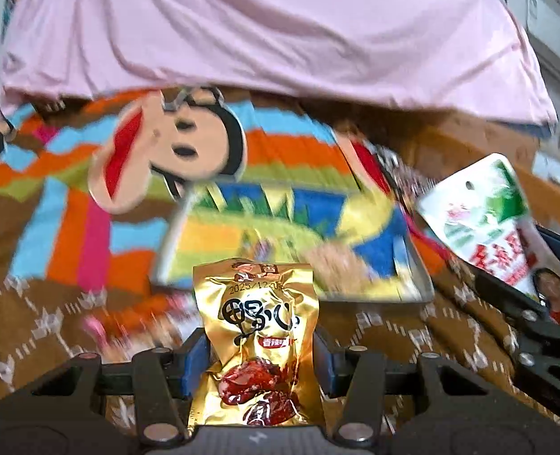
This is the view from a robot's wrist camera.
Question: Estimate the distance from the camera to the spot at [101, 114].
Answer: approx. 0.607 metres

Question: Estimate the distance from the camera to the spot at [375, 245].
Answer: approx. 0.514 metres

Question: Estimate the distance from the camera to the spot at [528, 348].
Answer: approx. 0.125 metres

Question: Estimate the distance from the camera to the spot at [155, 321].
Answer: approx. 0.302 metres

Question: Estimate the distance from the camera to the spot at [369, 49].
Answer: approx. 0.683 metres

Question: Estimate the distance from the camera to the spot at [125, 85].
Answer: approx. 0.696 metres

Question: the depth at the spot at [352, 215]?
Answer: approx. 0.571 metres

